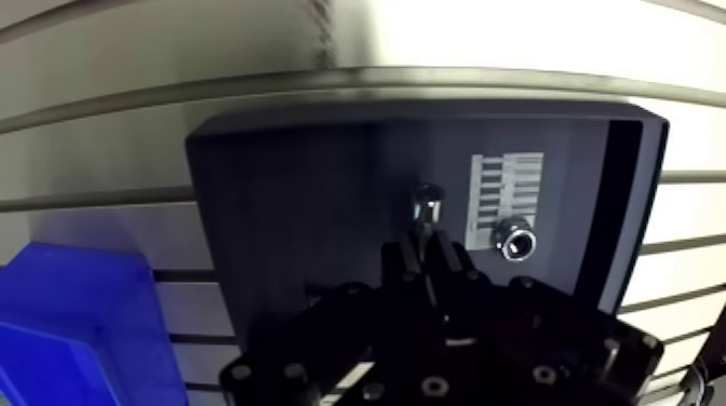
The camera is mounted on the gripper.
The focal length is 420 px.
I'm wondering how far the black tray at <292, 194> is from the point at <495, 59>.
That's roughly 10.9 cm.

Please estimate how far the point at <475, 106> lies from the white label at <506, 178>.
Best guess: 4.4 cm.

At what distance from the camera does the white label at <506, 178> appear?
Roughly 18.2 cm.

